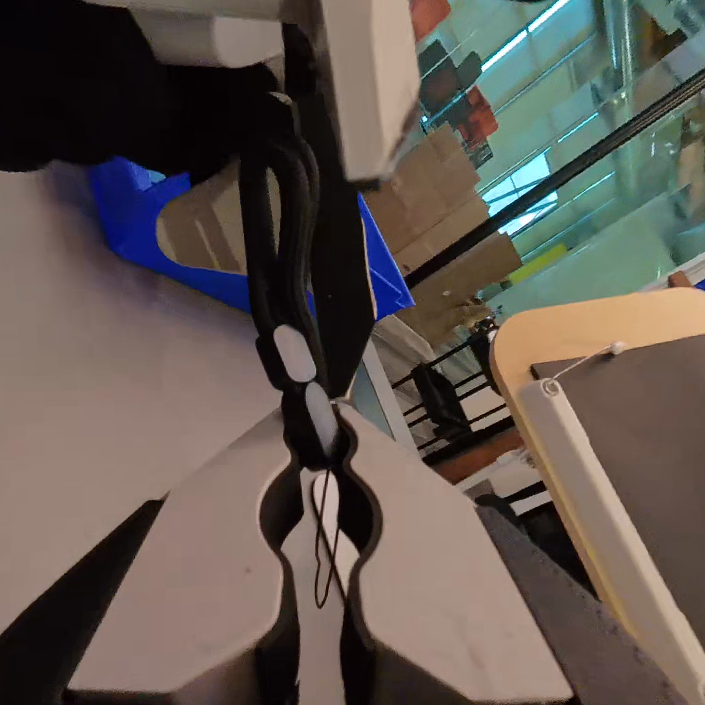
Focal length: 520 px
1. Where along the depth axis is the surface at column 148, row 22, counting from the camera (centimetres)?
15.2
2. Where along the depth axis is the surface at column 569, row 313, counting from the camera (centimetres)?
42.1
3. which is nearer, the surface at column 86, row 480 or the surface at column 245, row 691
surface at column 245, row 691
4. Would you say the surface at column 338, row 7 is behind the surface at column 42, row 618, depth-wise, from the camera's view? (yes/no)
yes
